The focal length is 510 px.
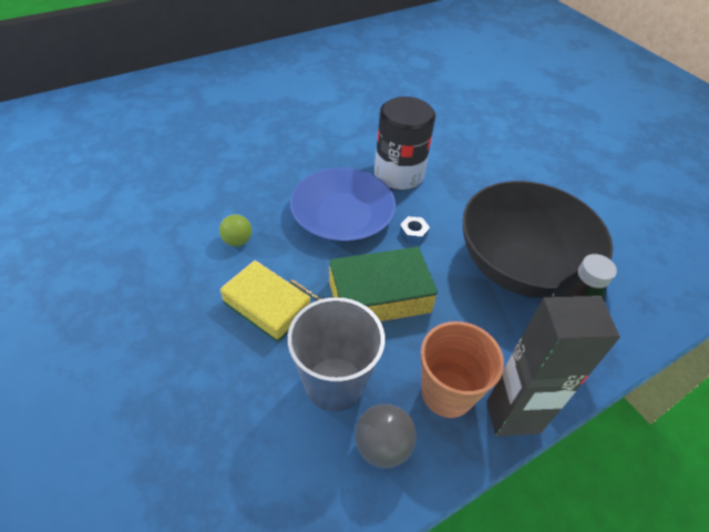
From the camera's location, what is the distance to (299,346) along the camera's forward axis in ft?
1.63

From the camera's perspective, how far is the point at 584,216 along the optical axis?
64.2cm

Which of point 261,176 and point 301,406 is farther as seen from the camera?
point 261,176

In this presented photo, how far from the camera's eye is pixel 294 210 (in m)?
0.67

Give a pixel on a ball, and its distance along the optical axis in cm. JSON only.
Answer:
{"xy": [235, 229], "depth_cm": 62.6}

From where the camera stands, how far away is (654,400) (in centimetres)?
137.6

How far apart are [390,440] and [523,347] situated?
5.51 inches

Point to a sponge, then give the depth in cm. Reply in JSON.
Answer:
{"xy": [386, 283], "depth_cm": 57.7}

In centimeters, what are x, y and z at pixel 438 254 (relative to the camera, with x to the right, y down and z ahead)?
(10.8, -1.5, 66.2)

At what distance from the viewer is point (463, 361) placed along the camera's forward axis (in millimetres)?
534

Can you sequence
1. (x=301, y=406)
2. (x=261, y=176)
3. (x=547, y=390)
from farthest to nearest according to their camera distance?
(x=261, y=176)
(x=301, y=406)
(x=547, y=390)

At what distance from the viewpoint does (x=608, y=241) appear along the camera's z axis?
0.60 m

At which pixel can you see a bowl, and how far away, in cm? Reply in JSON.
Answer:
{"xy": [531, 235], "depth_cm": 67.9}

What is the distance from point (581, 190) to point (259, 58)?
61.2cm

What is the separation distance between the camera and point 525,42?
104.1 centimetres

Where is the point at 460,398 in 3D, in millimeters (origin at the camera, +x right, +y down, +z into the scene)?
(96, 120, 466)

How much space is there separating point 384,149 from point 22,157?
52.6cm

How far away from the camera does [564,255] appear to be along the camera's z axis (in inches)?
25.72

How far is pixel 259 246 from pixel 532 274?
345 millimetres

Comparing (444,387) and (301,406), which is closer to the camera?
(444,387)
